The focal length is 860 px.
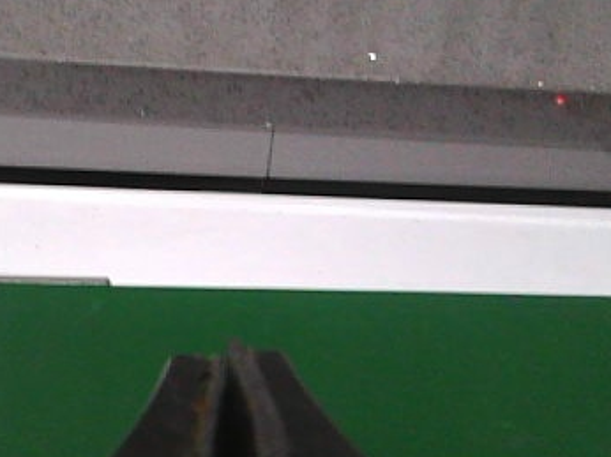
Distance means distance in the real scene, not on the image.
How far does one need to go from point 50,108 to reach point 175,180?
0.102m

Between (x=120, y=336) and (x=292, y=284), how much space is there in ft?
0.560

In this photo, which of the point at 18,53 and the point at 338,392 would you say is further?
the point at 18,53

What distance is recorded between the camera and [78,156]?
0.583 meters

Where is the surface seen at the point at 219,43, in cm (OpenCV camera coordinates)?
(-5.8, -12.5, 57.9)

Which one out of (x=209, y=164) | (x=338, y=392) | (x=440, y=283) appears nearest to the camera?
(x=338, y=392)

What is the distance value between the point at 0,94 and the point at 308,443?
0.504 meters

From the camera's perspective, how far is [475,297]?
0.444m

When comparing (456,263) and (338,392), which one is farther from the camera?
(456,263)

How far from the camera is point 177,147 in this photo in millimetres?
586

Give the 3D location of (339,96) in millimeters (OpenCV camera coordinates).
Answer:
(22, -87, 569)

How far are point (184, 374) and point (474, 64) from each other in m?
0.519

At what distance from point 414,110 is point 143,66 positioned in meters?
0.180

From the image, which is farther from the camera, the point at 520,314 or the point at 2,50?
the point at 2,50

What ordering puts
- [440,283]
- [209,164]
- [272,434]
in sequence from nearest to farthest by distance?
[272,434] < [440,283] < [209,164]

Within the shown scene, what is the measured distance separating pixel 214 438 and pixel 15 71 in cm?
48.6

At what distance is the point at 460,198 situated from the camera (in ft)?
2.099

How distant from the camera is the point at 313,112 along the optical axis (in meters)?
0.576

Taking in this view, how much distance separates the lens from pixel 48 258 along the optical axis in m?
0.527

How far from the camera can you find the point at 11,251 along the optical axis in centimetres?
52.8

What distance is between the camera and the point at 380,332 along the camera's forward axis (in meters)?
0.413

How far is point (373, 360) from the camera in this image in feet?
1.306

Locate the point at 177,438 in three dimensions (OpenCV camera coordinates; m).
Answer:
(-0.014, 0.023, 0.093)
